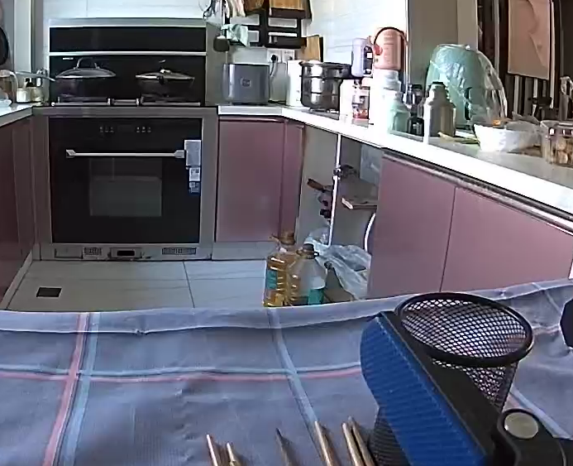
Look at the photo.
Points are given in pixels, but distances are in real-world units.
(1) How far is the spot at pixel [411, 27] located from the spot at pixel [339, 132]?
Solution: About 0.53 metres
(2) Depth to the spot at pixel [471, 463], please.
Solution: About 0.08 metres
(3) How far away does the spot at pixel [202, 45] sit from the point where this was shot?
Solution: About 2.67 metres
